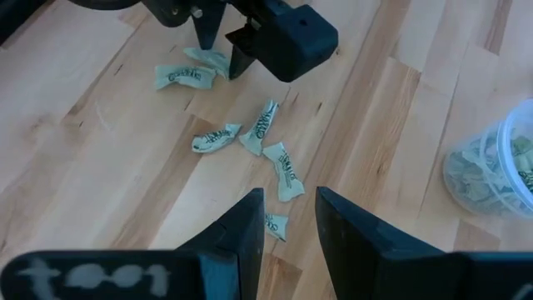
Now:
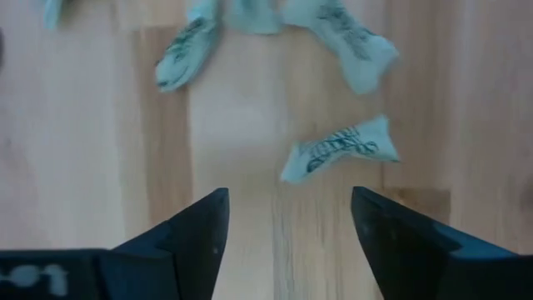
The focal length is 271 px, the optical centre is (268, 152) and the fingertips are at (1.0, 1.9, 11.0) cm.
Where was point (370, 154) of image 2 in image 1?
[273, 230]
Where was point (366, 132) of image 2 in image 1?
[276, 220]
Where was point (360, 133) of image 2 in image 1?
[273, 218]
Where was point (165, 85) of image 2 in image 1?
[196, 148]
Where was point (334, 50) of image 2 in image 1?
[278, 176]
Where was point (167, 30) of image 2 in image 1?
[209, 124]
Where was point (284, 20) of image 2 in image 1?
[263, 152]
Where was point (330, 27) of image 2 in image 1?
[281, 166]
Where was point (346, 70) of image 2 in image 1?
[280, 187]
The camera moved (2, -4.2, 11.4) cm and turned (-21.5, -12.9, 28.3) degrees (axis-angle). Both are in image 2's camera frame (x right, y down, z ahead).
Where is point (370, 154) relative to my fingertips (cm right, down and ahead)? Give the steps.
Same point in image 1: (273, 230)
Lens distortion: small
Corrected for the turn = (273, 230) rotated by (21.5, 12.9, -28.3) degrees = (345, 104)
Disparity in y = 104 − 154 = -50 px
Pixels from centre = 104 − 152 = -48 px
Depth = (focal length × move down − pixels from centre × move ahead) / disparity = (271 × (-4.2) − (-48) × 11.4) / (-50) = (-1138.2 − (-547.2)) / (-50) = -591 / (-50) = 11.8 cm
Right of the camera = (x − centre x) × depth / focal length = (370 − 268) × 11.8 / 271 = 4.4 cm
Down from the camera = (y − centre y) × depth / focal length = (154 − 152) × 11.8 / 271 = 0.1 cm
From the fingertips = (right, down, depth) − fingertips = (4.4, 0.1, 11.8) − (1.0, 1.9, 11.0) = (3.4, -1.8, 0.8) cm
Is that point where the fingertips would close? no
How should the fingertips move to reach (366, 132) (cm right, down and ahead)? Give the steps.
Same point in image 1: (276, 220)
Lens distortion: small
Corrected for the turn = (276, 220) rotated by (21.5, 12.9, -28.3) degrees = (343, 93)
Disparity in y = 93 − 132 = -39 px
Pixels from centre = 93 − 152 = -59 px
Depth = (focal length × move down − pixels from centre × move ahead) / disparity = (271 × (-4.2) − (-59) × 11.4) / (-39) = (-1138.2 − (-672.6)) / (-39) = -465.6 / (-39) = 11.9 cm
Right of the camera = (x − centre x) × depth / focal length = (366 − 268) × 11.9 / 271 = 4.3 cm
Down from the camera = (y − centre y) × depth / focal length = (132 − 152) × 11.9 / 271 = -0.9 cm
From the fingertips = (right, down, depth) − fingertips = (4.3, -0.9, 11.9) − (1.0, 1.9, 11.0) = (3.3, -2.8, 0.9) cm
Is that point where the fingertips would close? no
